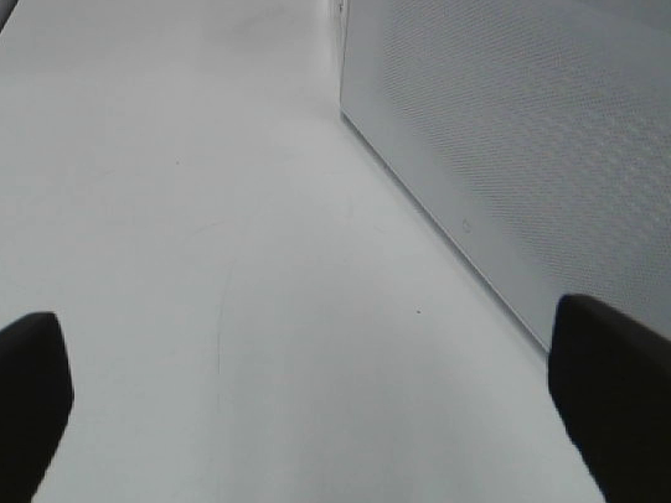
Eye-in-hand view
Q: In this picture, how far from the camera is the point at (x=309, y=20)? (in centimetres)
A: 63.7 centimetres.
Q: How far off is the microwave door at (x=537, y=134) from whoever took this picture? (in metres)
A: 0.339 metres.
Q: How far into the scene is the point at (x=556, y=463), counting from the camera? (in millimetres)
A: 366 millimetres.
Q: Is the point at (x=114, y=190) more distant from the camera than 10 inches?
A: Yes.
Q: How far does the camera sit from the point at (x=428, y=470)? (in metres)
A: 0.358 metres.
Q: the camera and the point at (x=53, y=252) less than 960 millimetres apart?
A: Yes.
